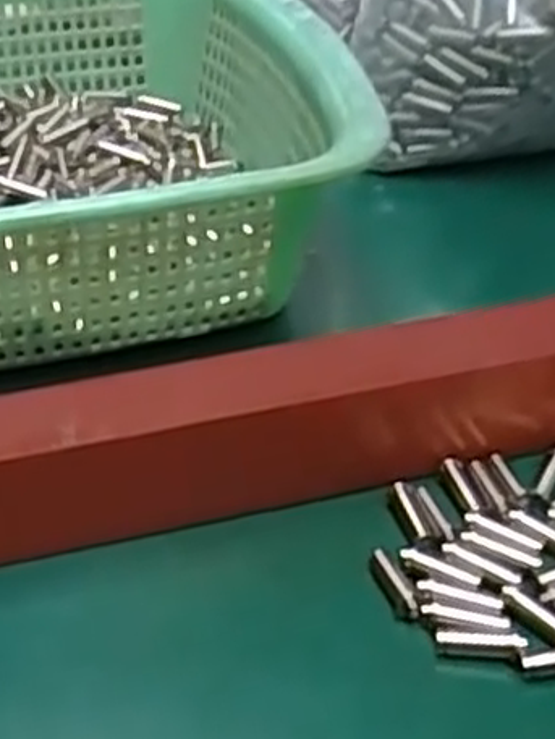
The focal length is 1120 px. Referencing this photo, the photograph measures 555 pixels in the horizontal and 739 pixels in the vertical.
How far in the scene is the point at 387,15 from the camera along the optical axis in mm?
466

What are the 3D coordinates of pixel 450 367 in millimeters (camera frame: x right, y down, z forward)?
(47, -1, 317)

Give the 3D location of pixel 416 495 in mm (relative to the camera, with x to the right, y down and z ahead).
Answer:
(38, 35, 322)

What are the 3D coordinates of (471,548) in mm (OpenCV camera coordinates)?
(51, 47, 307)

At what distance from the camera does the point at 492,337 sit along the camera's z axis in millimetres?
324

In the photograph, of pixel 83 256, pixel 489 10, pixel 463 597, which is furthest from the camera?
pixel 489 10

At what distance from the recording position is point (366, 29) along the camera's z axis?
0.47 metres

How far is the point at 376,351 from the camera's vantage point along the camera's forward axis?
31.8cm

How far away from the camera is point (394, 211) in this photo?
506mm

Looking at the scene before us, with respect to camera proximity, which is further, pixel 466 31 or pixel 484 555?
pixel 466 31

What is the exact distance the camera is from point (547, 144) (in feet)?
1.60

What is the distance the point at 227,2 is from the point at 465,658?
297 millimetres

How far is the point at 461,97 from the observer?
46.2 centimetres

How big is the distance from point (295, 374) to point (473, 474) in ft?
0.20

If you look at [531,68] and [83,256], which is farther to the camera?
[531,68]

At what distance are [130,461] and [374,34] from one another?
255mm

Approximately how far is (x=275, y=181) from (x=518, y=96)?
17.4 centimetres

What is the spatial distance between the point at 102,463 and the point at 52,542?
0.03 meters

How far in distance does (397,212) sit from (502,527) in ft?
0.73

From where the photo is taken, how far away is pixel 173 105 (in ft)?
1.65

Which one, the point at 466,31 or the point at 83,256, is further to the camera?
the point at 466,31

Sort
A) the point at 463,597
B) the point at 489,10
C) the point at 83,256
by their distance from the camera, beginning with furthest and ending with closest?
the point at 489,10, the point at 83,256, the point at 463,597

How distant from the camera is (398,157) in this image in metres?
0.48
